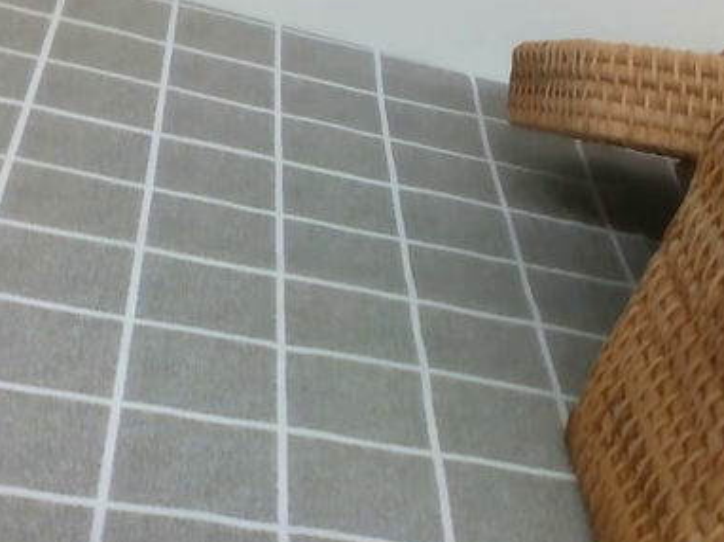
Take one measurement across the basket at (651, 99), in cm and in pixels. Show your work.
Real size ≈ 4.6 cm
Edge pixels: (655, 152), (660, 48)
Size in pixels = √((660 − 655)² + (152 − 48)²) = 104 px
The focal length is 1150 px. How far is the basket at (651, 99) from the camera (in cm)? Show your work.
Depth = focal length × real size / size in pixels = 1150 × 4.6 / 104 = 50.9 cm
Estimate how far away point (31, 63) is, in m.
0.543
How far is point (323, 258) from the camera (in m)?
0.505
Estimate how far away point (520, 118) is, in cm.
58.2
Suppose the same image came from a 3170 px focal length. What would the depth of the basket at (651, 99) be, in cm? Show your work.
Depth = focal length × real size / size in pixels = 3170 × 4.6 / 104 = 140.2 cm
